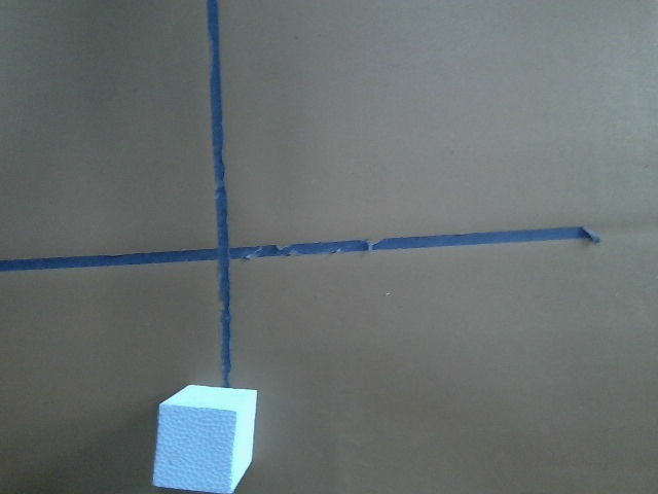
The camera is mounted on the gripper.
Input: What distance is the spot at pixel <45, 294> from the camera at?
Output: About 421 mm
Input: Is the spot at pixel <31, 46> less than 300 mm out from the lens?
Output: No
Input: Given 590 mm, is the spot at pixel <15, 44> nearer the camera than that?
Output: Yes
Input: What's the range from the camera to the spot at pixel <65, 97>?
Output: About 429 mm
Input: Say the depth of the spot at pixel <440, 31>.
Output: About 412 mm
